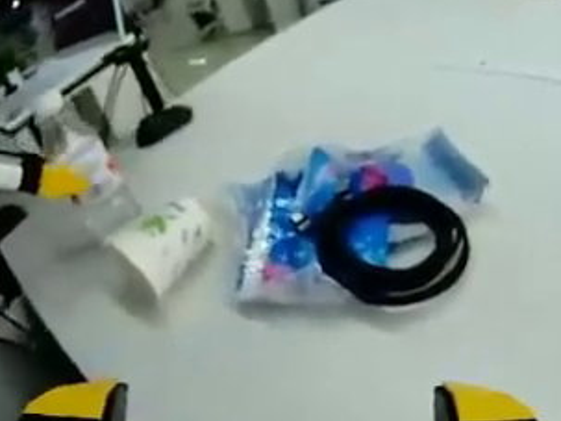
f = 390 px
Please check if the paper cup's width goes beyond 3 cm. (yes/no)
yes
